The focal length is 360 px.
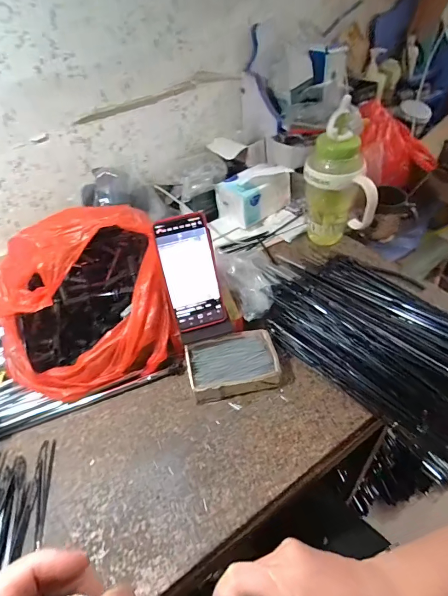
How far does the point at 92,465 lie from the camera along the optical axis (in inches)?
18.54

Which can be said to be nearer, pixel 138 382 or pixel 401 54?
pixel 138 382

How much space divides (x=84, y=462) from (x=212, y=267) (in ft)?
1.036

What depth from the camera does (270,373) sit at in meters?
0.512

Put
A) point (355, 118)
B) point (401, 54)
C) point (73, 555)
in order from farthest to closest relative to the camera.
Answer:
point (401, 54) > point (355, 118) > point (73, 555)

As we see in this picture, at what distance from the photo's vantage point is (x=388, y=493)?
3.520 feet

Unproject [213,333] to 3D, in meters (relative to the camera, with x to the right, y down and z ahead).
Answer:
(-0.016, 0.055, 0.553)

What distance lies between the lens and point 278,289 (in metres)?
0.616

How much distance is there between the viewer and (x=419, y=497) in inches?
41.82

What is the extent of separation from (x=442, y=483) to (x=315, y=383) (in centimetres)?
83.9

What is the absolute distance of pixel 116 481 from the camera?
0.455 m

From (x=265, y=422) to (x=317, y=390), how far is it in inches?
3.59

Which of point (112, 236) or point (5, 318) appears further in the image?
point (112, 236)

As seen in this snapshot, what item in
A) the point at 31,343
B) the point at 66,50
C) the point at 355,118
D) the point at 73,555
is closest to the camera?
the point at 73,555

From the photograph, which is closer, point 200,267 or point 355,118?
point 200,267

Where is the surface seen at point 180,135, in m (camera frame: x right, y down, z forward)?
(-0.102, -0.386, 0.850)

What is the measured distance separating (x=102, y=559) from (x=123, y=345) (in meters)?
0.248

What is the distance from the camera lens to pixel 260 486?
0.437 meters

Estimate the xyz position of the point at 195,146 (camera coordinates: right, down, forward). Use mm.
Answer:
(-70, -376, 890)

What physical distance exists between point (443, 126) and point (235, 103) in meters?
0.971

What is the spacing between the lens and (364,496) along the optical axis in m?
1.062

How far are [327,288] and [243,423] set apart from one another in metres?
0.253

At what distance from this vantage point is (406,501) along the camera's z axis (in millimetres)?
1063
